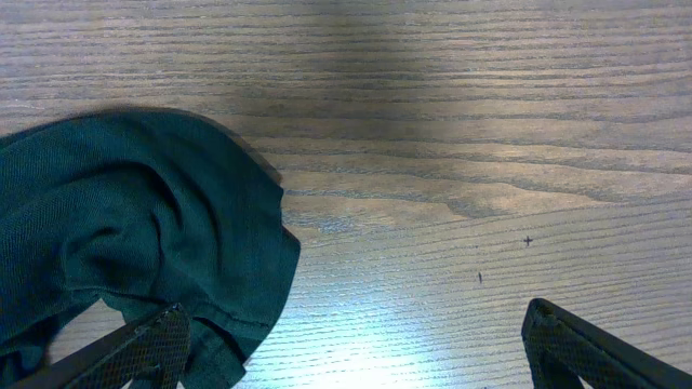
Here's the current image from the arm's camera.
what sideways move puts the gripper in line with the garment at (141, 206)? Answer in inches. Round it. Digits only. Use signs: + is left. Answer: +4
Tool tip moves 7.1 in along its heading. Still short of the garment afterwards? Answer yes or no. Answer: No
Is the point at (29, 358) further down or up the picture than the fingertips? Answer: Down
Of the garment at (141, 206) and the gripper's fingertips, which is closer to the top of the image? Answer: The garment at (141, 206)
